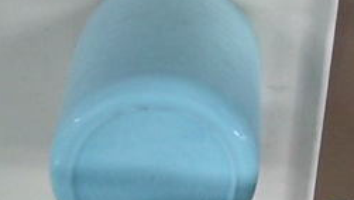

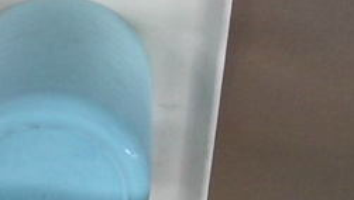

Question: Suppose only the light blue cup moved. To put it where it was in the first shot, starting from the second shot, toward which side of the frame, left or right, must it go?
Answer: right

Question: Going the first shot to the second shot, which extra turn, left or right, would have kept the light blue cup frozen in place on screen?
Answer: left

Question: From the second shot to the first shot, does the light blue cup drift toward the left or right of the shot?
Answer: right

